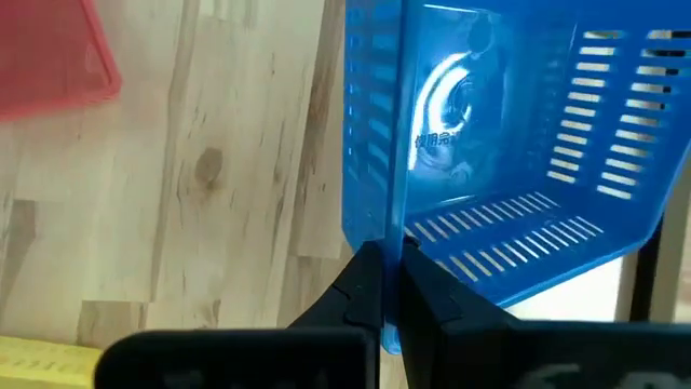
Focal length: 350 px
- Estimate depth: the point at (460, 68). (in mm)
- 175 mm
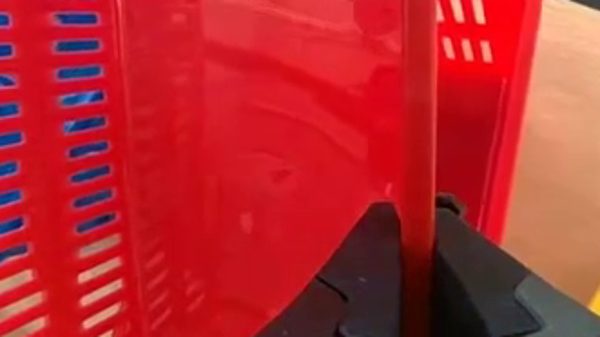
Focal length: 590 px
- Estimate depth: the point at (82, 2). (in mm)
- 172 mm
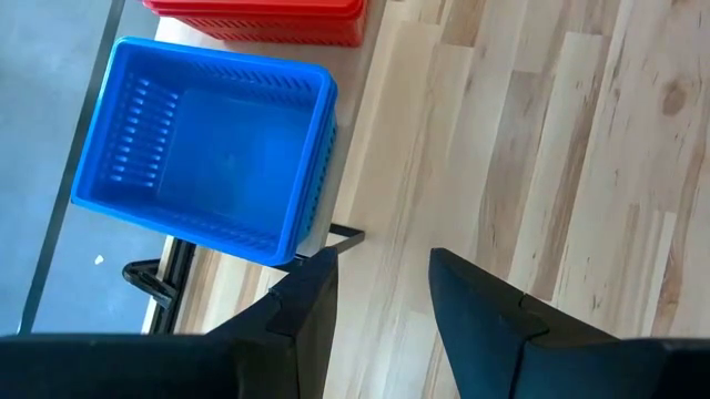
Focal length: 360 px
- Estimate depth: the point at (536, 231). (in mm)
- 366 mm
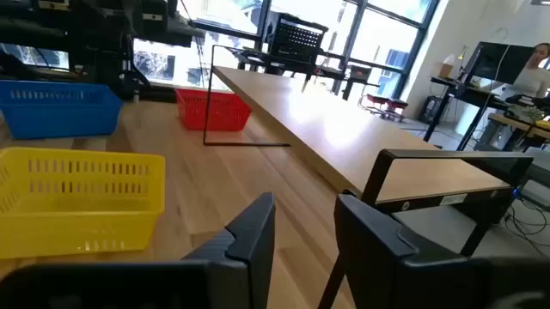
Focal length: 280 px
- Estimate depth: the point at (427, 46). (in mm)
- 3612 mm
